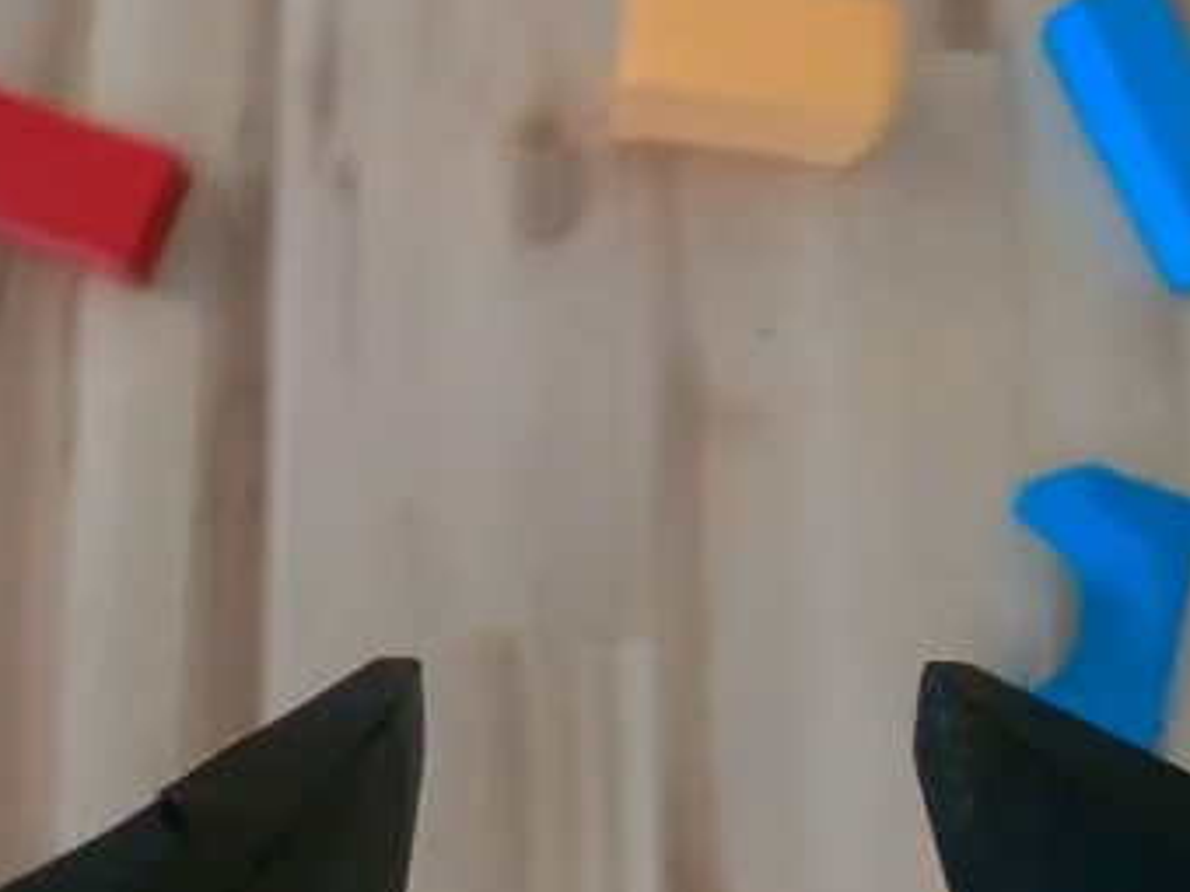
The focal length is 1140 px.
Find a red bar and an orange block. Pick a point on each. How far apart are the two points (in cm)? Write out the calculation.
Red bar: pixel (29, 169), depth ≈ 24.8 cm
Orange block: pixel (757, 64), depth ≈ 25.0 cm
Gap across the image ≈ 16.2 cm
Depth gap = 25.0 - 24.8 = 0.2 cm
Distance = sqrt(gap across the image^2 + depth gap^2) = sqrt(16.2^2 + 0.2^2) = 16.2 cm
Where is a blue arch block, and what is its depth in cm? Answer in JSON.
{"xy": [1111, 592], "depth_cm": 25.0}
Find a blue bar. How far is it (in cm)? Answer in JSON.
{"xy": [1163, 124], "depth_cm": 26.5}
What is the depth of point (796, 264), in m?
0.271
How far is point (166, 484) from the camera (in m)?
0.254
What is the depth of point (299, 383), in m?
0.259
